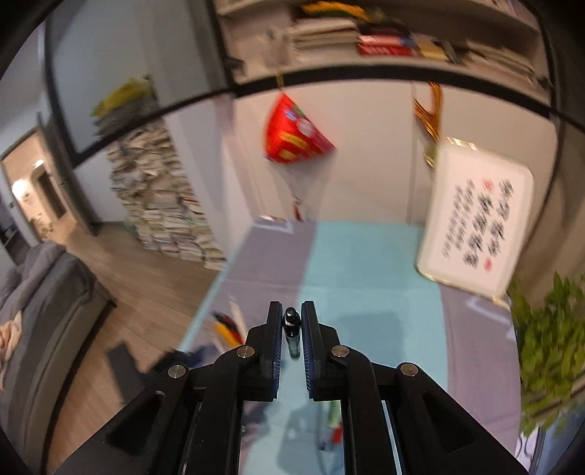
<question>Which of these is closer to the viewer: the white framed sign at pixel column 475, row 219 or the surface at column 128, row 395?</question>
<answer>Between the surface at column 128, row 395 and the white framed sign at pixel column 475, row 219, the nearer to the camera turns out to be the surface at column 128, row 395.</answer>
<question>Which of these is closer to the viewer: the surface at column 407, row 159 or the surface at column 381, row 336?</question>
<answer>Between the surface at column 381, row 336 and the surface at column 407, row 159, the nearer to the camera turns out to be the surface at column 381, row 336.</answer>
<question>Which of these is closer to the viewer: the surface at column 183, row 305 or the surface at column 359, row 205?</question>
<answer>Between the surface at column 359, row 205 and the surface at column 183, row 305, the nearer to the camera turns out to be the surface at column 359, row 205.</answer>
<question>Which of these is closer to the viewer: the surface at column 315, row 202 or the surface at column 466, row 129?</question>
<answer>Between the surface at column 466, row 129 and the surface at column 315, row 202, the nearer to the camera turns out to be the surface at column 466, row 129.</answer>
